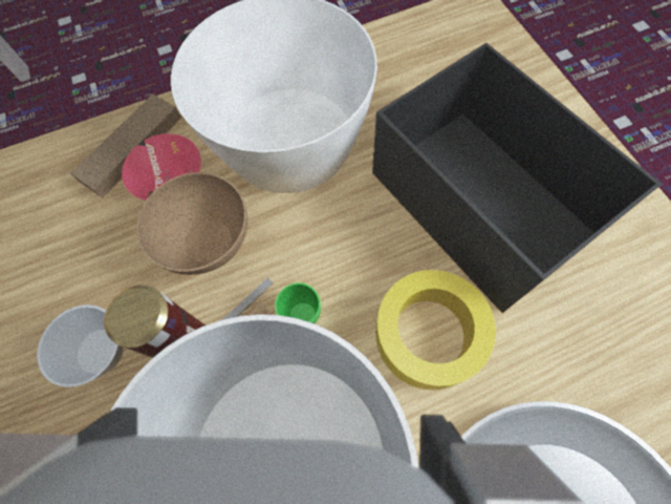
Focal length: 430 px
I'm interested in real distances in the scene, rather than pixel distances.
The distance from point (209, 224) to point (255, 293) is 0.109 m.
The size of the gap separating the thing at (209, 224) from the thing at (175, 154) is 0.010 m.
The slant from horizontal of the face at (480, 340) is 0°.
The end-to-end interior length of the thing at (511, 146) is 0.224 m.
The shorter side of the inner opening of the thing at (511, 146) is 0.148 m.
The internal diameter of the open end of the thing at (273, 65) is 0.218 m.
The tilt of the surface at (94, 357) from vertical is 90°.
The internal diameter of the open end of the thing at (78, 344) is 0.078 m.
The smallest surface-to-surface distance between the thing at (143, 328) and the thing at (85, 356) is 0.031 m.
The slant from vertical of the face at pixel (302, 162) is 10°.
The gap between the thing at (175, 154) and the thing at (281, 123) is 0.024 m.
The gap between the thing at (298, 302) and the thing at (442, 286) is 0.059 m.
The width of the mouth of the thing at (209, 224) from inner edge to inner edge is 0.116 m.
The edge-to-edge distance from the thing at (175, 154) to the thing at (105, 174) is 0.007 m.
